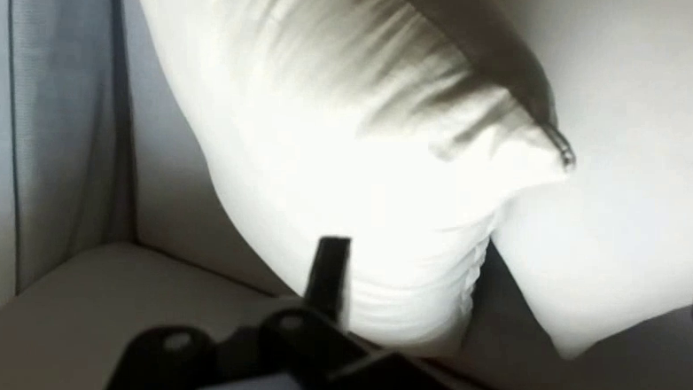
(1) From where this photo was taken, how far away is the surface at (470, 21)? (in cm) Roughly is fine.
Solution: 24 cm
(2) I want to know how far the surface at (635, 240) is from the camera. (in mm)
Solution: 379 mm
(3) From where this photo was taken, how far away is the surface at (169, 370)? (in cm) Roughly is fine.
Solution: 10 cm
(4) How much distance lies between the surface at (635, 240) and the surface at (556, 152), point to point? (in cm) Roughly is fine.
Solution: 19 cm
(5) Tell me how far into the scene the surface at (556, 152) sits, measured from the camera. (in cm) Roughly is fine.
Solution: 23 cm
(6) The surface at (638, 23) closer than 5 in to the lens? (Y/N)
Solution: N
